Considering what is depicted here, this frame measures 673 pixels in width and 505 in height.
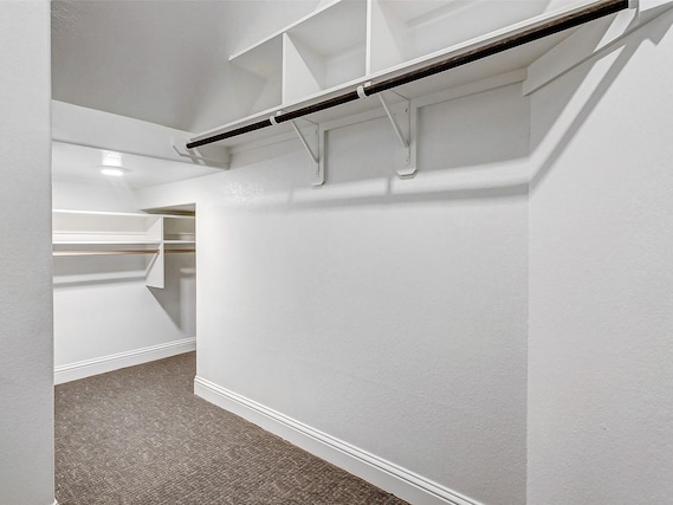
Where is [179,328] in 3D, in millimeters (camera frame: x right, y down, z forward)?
(-1973, 946, 4487)

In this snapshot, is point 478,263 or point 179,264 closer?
point 478,263

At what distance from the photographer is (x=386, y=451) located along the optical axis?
6.68ft

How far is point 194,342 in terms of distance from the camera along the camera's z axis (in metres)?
4.63

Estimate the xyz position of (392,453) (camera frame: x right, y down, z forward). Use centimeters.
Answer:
(30, 110, 201)

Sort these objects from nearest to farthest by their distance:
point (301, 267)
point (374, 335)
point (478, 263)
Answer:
point (478, 263), point (374, 335), point (301, 267)

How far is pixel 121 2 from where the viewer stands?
72.2 inches

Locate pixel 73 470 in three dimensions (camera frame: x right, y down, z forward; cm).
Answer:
(-159, 132, 215)

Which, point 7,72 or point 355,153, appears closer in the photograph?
point 7,72

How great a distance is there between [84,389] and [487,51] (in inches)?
159

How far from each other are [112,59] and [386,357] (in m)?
2.31

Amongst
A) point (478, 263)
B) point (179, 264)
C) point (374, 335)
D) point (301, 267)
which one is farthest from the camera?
point (179, 264)

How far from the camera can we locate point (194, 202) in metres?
3.31

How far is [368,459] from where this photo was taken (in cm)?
210

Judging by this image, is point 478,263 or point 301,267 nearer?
point 478,263

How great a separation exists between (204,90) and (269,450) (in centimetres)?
248

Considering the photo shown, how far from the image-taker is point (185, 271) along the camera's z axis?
14.9ft

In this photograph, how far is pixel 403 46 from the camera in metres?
1.86

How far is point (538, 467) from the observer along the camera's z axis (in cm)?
150

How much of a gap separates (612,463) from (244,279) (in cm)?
234

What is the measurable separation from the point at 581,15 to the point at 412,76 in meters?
0.58

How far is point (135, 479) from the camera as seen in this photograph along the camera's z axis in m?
2.08

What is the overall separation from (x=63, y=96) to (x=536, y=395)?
2.96 m
